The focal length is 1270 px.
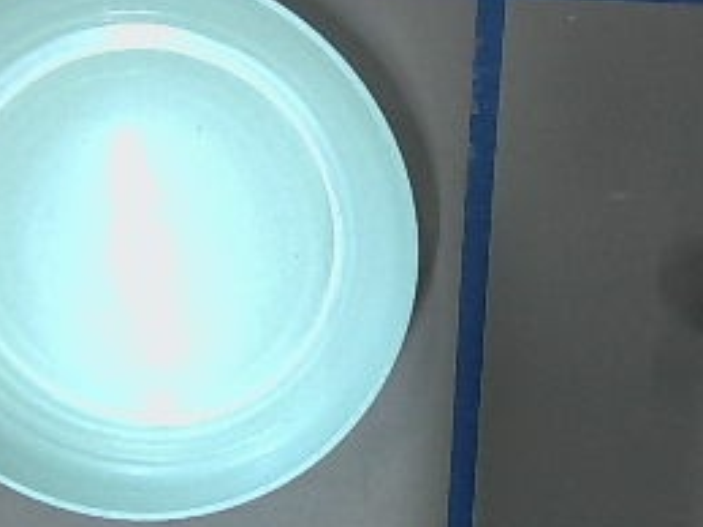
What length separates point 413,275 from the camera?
0.44 m

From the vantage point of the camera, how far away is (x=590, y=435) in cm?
47.4

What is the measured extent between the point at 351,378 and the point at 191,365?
0.197 ft

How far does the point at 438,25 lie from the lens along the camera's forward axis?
44.4 cm

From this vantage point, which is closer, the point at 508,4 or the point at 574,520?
the point at 508,4

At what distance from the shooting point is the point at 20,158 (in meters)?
0.45

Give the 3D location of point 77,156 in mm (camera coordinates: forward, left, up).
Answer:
(452, 95, 37)

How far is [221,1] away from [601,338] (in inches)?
7.13

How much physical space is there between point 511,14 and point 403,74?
4.3cm

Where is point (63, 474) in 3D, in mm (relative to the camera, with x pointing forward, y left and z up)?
(466, 104, -77)

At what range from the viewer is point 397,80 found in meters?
0.45

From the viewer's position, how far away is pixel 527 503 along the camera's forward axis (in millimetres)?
481

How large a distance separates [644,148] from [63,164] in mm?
205

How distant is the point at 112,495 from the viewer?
46.5 centimetres

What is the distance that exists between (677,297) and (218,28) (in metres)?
0.19

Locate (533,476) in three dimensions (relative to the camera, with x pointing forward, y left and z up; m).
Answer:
(0.479, -0.069, -0.081)

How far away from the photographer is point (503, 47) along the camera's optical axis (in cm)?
44.5

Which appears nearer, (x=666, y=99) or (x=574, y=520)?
(x=666, y=99)

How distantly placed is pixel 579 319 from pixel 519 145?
0.224ft

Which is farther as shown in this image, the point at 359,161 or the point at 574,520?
the point at 574,520

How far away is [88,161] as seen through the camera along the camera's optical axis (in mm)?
452
